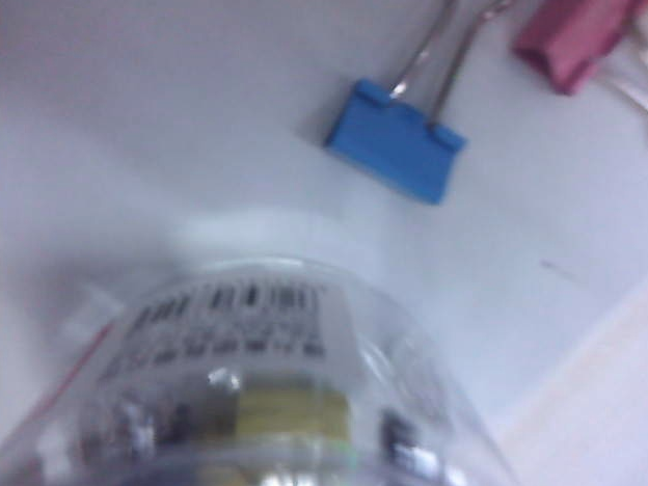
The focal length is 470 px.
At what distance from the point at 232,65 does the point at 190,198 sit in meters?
0.029

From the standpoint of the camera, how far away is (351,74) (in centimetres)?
9.8

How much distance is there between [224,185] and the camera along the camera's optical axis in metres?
0.103

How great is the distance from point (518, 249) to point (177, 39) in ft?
0.289

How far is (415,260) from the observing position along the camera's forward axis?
11.1 cm

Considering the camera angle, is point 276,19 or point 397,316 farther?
point 397,316

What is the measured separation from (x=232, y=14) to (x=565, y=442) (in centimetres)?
13.7

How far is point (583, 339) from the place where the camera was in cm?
12.1

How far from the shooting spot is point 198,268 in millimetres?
108

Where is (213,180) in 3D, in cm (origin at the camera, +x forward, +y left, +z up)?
(10.2, 2.4, 1.4)

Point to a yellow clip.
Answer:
[292,405]

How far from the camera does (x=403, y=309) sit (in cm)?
11.5

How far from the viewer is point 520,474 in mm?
133

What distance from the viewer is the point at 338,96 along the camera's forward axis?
0.099 metres

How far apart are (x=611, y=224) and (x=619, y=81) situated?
0.033m

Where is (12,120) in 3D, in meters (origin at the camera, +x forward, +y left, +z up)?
(0.096, 0.063, 0.025)
